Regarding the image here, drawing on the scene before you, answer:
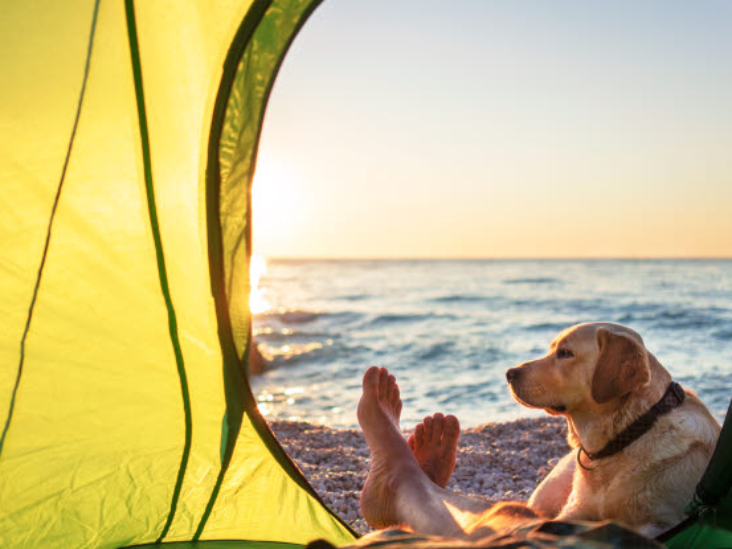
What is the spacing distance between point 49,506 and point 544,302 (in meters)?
19.5

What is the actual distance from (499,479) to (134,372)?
7.72 feet

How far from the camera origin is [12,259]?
2270mm

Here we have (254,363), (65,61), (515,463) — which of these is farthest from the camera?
(254,363)

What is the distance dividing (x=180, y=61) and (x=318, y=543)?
5.09ft

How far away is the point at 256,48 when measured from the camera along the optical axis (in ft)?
7.56

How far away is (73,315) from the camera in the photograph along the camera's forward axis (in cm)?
238

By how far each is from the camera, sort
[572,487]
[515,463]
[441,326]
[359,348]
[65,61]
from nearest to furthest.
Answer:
[65,61]
[572,487]
[515,463]
[359,348]
[441,326]

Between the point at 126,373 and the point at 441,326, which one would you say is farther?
the point at 441,326

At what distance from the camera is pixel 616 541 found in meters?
1.31

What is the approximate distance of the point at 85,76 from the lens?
2.25 m

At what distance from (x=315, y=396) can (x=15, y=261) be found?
6.17 meters

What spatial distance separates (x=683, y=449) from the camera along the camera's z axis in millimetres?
2443

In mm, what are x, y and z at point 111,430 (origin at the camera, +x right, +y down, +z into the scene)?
(-867, 533, 2461)

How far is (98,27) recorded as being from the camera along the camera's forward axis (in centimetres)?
223

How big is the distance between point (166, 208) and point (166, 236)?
0.09 metres

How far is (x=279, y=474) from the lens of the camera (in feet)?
8.77

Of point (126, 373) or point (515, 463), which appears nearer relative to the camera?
point (126, 373)

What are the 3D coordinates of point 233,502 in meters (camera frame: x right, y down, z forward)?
(-0.48, 0.82, 2.61)

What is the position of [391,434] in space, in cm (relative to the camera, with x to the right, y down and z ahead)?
(10, 65, 295)

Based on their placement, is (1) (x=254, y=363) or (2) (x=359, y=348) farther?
(2) (x=359, y=348)

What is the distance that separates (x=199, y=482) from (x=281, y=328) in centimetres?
1426

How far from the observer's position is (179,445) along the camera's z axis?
254 cm
